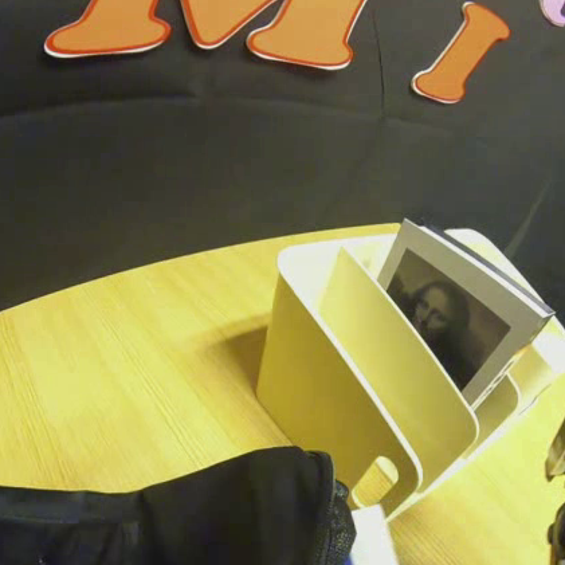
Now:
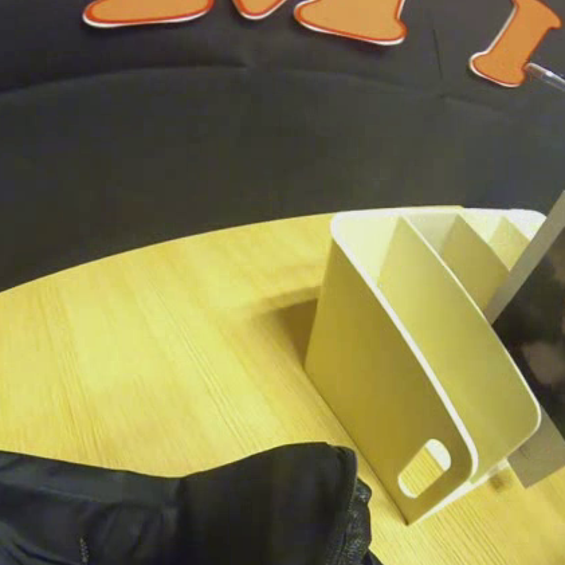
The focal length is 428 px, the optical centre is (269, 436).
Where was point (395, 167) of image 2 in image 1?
[335, 192]
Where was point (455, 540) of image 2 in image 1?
[409, 545]
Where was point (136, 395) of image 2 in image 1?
[95, 427]
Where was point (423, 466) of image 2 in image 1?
[374, 480]
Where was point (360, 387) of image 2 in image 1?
[308, 410]
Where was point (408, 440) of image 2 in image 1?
[358, 458]
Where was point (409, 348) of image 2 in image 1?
[353, 373]
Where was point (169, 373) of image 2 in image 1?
[126, 405]
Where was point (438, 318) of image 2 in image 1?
[378, 342]
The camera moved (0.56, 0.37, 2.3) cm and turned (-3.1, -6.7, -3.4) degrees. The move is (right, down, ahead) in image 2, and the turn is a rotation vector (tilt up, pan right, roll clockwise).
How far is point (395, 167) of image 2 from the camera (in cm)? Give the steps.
Same point in image 1: (335, 192)
Lens distortion: too large to triangulate
Depth by eye ≈ 53.9 cm
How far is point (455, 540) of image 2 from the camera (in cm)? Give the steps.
Same point in image 1: (409, 545)
Lens distortion: too large to triangulate
Depth by eye ≈ 38.0 cm
